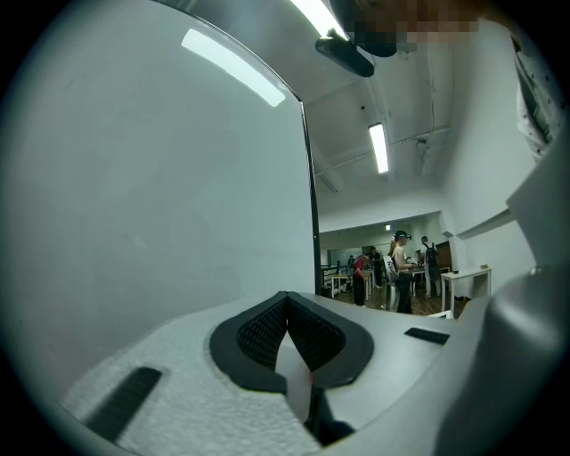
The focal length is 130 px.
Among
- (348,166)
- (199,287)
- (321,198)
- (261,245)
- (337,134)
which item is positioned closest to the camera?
(199,287)

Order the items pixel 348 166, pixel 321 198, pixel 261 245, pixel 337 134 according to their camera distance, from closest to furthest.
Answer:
pixel 261 245 < pixel 337 134 < pixel 348 166 < pixel 321 198

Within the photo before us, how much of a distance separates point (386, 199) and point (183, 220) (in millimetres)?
3915

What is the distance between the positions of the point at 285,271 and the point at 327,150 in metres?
2.958

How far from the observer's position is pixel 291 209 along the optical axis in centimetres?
21.2

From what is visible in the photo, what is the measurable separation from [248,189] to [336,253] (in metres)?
5.621

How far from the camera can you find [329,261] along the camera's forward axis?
5.326m

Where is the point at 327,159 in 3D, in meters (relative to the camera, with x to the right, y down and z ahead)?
(0.942, -1.478, 2.745)

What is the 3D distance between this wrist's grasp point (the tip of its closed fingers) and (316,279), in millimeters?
130

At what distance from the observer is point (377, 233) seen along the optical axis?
4.873m

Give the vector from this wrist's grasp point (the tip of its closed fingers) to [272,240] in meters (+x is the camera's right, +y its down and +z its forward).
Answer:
(-0.023, -0.036, 0.062)

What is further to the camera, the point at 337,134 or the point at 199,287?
the point at 337,134

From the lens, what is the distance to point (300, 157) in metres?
0.268

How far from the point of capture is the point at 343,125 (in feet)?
6.165

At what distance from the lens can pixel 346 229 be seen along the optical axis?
3585 mm

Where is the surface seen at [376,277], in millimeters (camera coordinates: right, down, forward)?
(3434, 1932, 4318)

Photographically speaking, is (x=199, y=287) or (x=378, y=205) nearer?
(x=199, y=287)

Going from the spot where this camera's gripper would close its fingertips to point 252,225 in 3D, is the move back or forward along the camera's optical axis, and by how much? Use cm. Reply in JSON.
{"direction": "forward", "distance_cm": 4.2}

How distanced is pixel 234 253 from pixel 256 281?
4.2 centimetres

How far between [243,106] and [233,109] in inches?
1.01

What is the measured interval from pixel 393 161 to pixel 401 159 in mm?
193

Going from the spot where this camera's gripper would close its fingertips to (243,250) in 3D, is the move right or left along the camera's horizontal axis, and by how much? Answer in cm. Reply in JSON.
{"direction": "left", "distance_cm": 5.2}

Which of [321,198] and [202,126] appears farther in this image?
[321,198]

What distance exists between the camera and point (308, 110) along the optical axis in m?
1.710

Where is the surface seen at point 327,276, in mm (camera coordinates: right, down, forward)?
(1410, 1680, 4216)

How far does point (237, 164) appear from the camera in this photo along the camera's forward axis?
0.148 metres

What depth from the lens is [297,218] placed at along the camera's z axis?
220 mm
